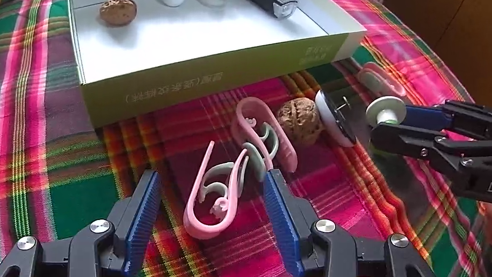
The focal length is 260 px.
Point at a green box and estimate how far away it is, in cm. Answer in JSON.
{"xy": [211, 85], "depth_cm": 15.8}
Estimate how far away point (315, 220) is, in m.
0.079
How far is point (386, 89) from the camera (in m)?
0.187
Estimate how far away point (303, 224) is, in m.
0.077
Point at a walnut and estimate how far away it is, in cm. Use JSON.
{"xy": [297, 120], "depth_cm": 13.7}
